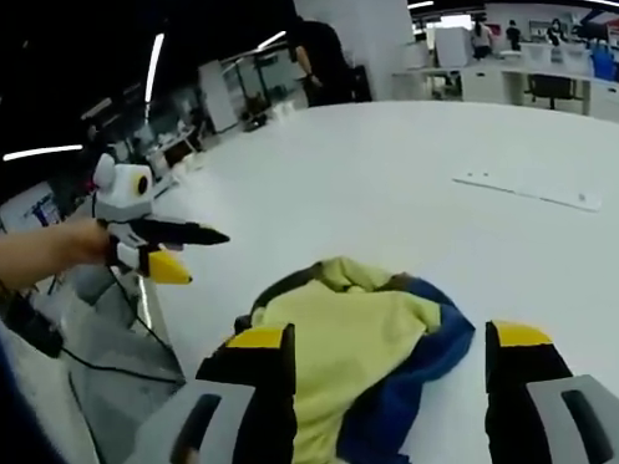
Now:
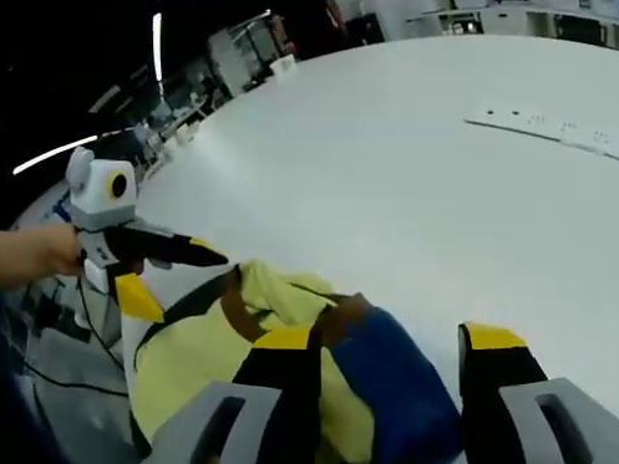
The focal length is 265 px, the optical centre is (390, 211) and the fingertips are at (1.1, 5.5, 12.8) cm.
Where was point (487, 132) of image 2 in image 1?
[468, 189]
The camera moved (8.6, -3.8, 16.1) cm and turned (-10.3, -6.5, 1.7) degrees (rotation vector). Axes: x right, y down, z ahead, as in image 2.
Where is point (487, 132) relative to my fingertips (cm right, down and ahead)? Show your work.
In image 1: (468, 189)
Lens distortion: too large to triangulate
Estimated depth ~ 28.1 cm
Right of the camera ~ 11.3 cm
Down from the camera ~ -9.1 cm
From the fingertips = (right, down, depth) - fingertips = (11.3, -9.1, 28.1) - (1.1, 5.5, 12.8) = (10.2, -14.6, 15.3) cm
Would closing now pinch that exact spot? no
